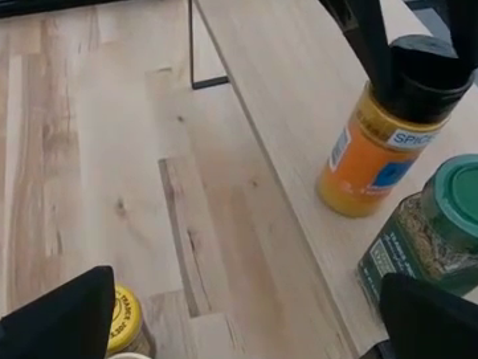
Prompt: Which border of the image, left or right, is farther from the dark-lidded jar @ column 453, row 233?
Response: left

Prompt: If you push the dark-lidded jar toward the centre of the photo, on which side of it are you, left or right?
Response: right

